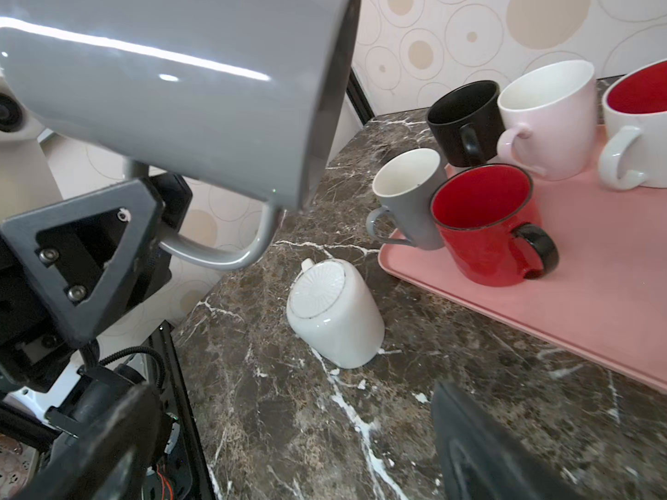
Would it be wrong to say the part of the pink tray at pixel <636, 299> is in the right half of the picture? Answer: No.
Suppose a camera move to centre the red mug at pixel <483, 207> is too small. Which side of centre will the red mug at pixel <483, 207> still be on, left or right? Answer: Right.
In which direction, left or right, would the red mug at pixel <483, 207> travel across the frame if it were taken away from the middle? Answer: Right.
